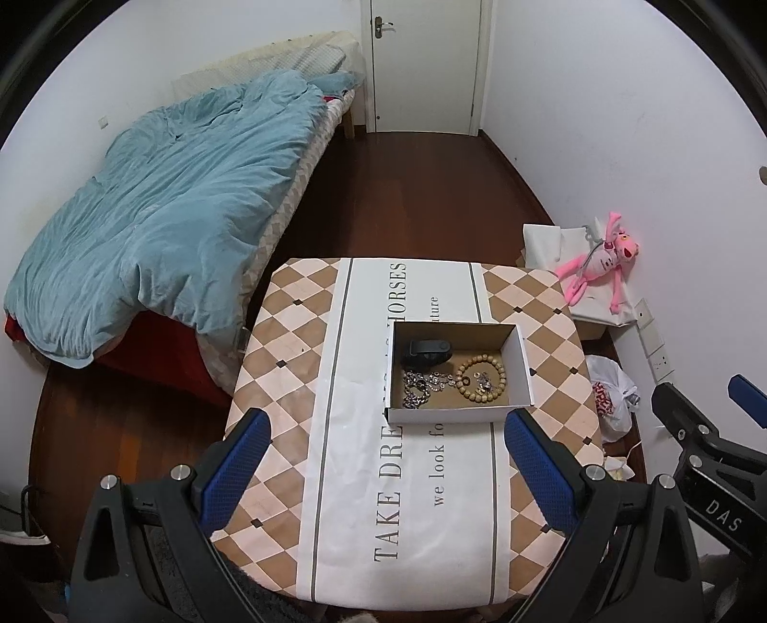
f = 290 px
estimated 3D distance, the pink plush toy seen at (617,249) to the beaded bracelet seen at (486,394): 74.0 cm.
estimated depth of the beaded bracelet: 39.4 cm.
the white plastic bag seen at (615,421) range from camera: 62.5 cm.
